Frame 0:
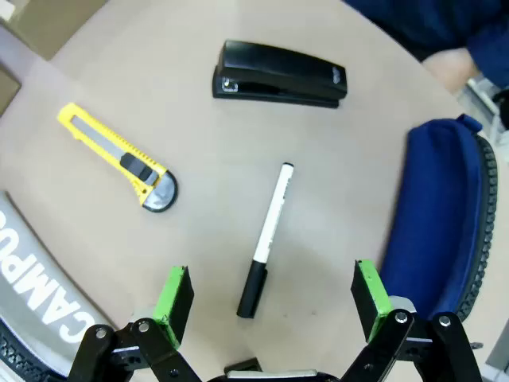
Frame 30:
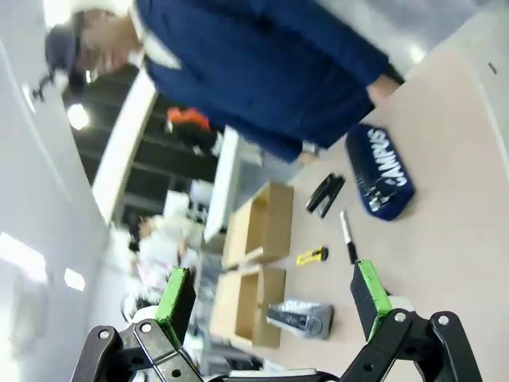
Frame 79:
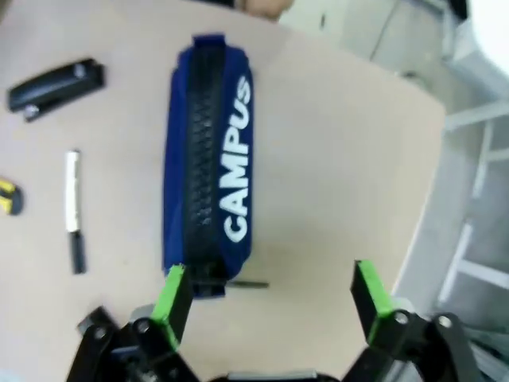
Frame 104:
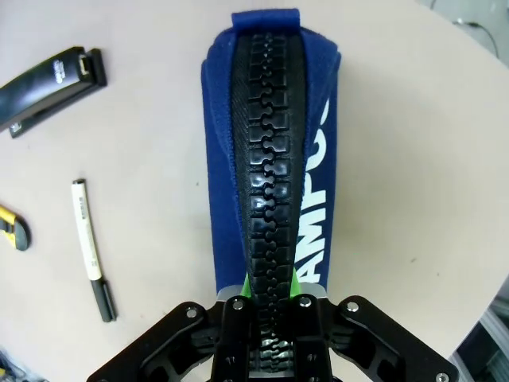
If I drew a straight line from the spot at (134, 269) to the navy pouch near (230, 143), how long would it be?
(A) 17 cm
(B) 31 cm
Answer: A
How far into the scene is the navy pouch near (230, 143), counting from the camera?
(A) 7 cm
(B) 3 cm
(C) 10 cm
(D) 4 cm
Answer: C
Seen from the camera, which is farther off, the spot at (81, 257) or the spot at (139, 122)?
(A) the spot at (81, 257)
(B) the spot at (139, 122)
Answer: A
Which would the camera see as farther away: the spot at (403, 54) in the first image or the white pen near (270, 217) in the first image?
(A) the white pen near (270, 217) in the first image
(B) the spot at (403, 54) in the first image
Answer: B
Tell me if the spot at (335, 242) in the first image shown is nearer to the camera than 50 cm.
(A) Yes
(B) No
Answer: A
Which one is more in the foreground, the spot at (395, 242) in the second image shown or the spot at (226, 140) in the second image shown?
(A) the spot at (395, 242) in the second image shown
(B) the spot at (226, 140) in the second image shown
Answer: A
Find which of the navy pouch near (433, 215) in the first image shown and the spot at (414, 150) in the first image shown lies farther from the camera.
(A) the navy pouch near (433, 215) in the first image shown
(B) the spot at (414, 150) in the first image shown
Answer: B
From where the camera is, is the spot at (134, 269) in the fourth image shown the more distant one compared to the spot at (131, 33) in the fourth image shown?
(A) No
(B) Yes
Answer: B
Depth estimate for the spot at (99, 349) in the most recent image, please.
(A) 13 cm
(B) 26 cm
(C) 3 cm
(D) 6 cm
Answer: B
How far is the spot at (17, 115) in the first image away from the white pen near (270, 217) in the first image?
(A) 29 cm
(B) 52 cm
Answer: A
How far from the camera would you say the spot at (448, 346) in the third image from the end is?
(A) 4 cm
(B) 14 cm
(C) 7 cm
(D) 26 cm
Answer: C
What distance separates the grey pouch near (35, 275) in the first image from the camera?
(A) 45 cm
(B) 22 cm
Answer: B
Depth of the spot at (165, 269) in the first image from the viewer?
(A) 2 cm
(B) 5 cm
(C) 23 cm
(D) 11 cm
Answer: C
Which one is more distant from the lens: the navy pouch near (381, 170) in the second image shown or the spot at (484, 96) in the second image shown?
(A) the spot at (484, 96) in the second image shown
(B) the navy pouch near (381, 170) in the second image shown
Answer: B
